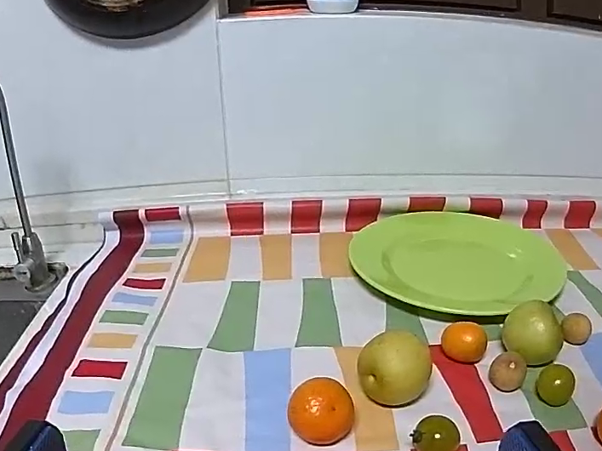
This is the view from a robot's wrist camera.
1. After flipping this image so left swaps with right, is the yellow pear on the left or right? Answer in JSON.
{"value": "left"}
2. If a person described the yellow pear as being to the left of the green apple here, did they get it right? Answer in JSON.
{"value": "yes"}
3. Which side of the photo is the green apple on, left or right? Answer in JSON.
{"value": "right"}
